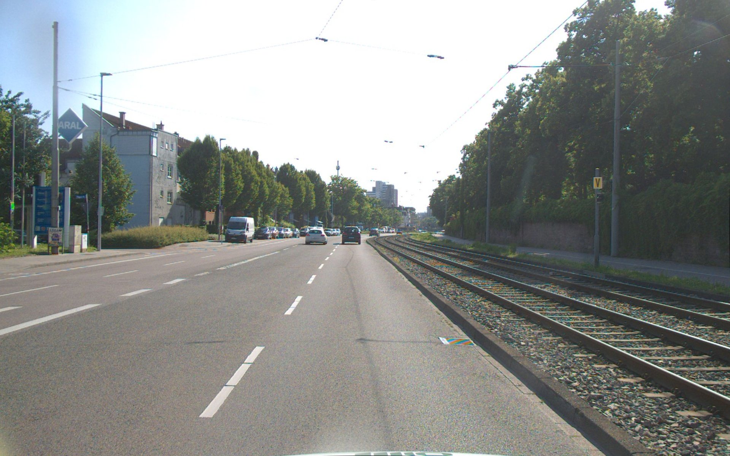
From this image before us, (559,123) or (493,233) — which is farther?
(493,233)

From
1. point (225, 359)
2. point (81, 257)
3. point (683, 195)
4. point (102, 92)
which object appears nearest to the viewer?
point (225, 359)

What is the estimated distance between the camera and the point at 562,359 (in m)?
7.41

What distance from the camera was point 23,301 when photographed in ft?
41.7

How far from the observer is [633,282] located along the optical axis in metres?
18.6

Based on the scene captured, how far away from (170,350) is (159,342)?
610 mm

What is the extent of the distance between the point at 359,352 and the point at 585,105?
38.3 metres

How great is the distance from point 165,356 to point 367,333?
116 inches

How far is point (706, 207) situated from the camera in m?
23.3

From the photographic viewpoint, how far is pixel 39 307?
11446 mm

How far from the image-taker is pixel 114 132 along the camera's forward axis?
215ft

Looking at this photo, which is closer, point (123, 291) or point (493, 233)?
point (123, 291)

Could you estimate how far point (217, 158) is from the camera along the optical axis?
65.3m

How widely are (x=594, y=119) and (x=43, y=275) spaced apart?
3431cm

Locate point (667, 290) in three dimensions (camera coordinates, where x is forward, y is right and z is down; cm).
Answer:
(1666, 803, 170)

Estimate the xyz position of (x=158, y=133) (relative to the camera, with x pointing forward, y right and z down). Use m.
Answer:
(66.38, -22.98, -9.41)

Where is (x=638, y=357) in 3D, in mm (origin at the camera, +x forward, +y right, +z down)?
(7851, 3423, 1629)

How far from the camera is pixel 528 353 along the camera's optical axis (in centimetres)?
740

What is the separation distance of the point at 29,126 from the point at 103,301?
28.7 m

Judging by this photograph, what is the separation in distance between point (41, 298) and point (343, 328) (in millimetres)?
7710

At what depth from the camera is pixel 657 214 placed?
89.7 ft

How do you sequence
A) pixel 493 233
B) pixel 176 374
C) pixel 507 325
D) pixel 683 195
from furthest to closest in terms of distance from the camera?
pixel 493 233 > pixel 683 195 > pixel 507 325 > pixel 176 374

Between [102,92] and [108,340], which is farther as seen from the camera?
[102,92]
